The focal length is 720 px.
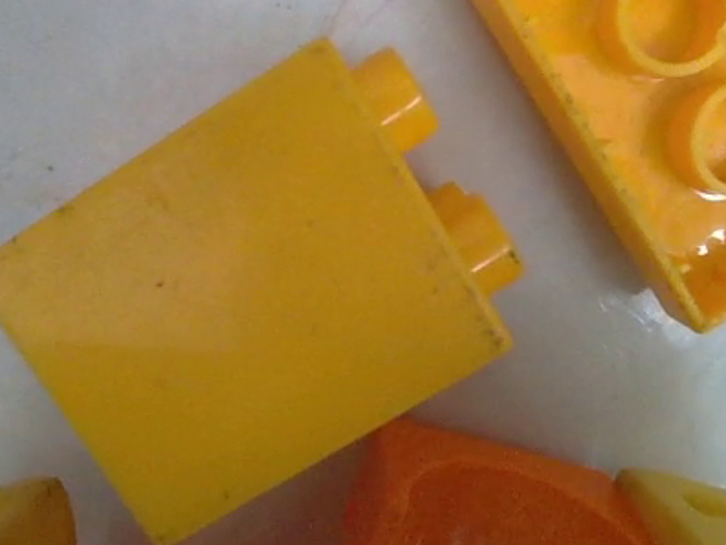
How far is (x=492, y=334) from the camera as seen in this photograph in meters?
0.064

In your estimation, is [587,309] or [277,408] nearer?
[277,408]

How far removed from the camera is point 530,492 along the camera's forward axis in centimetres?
8.6

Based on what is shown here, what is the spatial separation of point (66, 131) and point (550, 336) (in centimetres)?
6.8

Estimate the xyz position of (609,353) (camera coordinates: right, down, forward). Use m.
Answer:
(0.032, 0.011, 0.097)

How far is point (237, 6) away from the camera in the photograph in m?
0.087

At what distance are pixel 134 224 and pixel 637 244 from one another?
0.056m

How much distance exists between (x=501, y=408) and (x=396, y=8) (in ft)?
0.176

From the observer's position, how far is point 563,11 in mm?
79

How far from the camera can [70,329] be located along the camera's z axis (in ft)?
0.207

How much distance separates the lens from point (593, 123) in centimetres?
8.2

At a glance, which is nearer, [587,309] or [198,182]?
[198,182]

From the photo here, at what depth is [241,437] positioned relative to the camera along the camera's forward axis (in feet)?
0.214

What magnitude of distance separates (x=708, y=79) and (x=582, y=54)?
0.015 m

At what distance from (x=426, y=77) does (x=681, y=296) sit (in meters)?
0.039

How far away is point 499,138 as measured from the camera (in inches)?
3.58

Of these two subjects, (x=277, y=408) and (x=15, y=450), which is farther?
(x=15, y=450)

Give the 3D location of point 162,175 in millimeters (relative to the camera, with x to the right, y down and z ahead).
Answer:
(-17, -8, 61)

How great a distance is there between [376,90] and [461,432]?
0.054 m

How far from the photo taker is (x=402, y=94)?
0.205 feet

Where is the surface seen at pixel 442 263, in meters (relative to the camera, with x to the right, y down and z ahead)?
(0.007, -0.001, 0.062)
